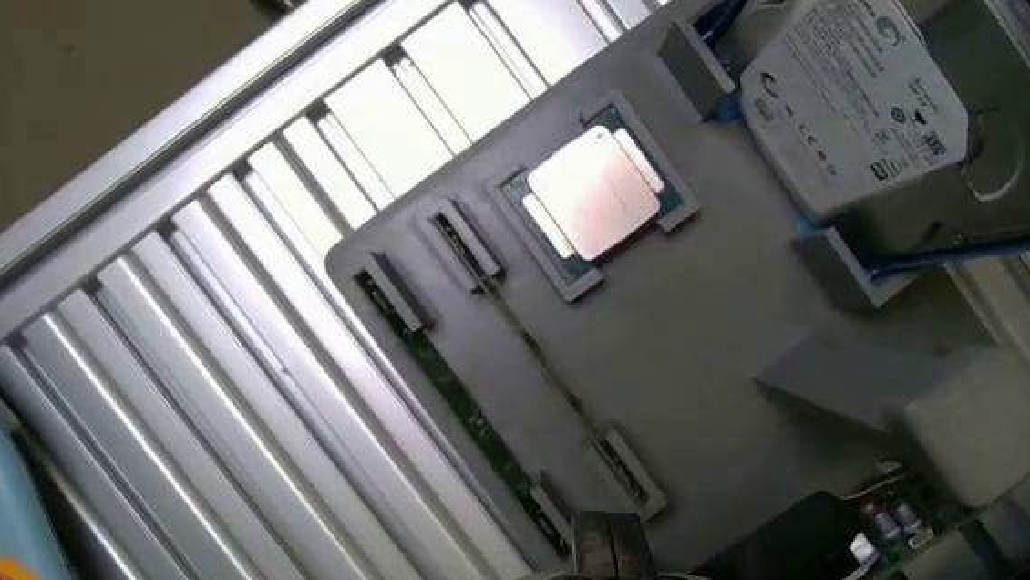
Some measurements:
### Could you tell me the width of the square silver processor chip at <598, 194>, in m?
Roughly 0.044 m.

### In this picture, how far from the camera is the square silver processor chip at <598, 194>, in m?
0.278 m or so.

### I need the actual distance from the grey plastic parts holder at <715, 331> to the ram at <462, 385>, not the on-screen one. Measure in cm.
About 10.6 cm apart.

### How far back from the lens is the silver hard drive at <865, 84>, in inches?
The depth is 7.9 in.

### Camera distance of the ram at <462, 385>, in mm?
Roughly 290 mm.

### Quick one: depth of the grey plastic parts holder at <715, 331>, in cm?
29.4 cm from the camera.

